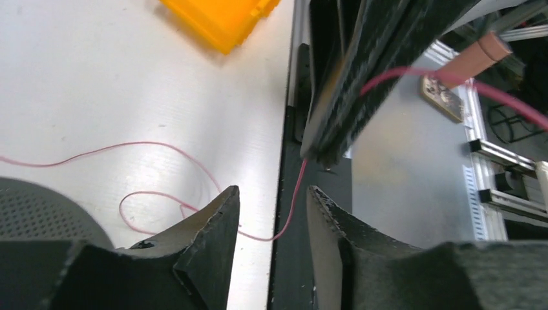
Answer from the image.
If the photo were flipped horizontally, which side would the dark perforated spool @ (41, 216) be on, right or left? right
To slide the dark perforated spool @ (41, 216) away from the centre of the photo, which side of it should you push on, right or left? right
